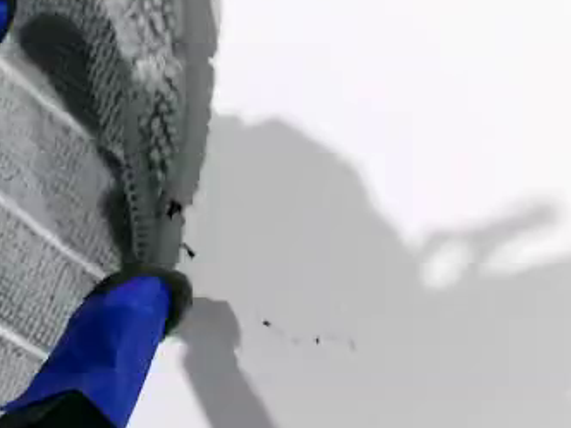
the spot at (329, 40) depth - 4.9 in
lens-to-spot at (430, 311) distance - 5.2 in
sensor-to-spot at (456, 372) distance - 5.3 in
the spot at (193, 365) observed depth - 6.2 in
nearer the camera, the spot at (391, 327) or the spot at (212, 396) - the spot at (391, 327)
